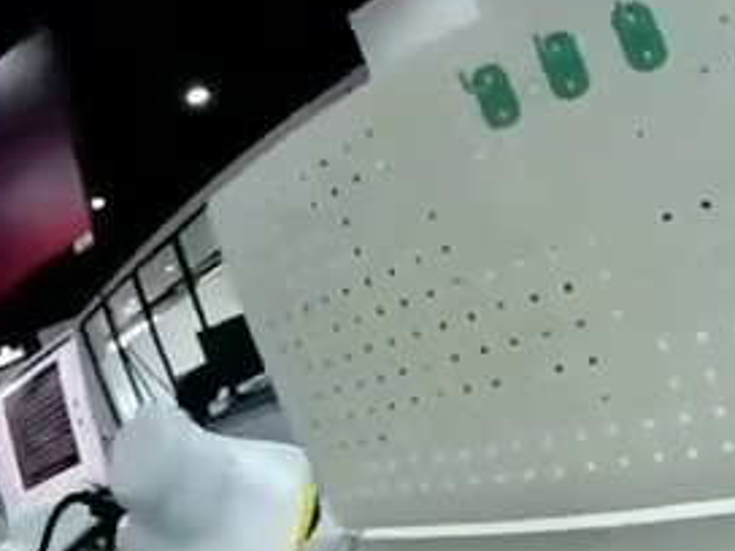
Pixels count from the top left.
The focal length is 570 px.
pixel (x=279, y=368) minus pixel (x=303, y=479) depth	14.0 inches
camera depth of pixel (x=241, y=387)	116.1 inches
straight-line distance pixel (x=279, y=368) to pixel (x=325, y=98)	152.3 inches
camera-nearest of pixel (x=274, y=225) and pixel (x=382, y=139)	pixel (x=382, y=139)
closest to lens, pixel (x=660, y=371) or pixel (x=325, y=98)	pixel (x=660, y=371)
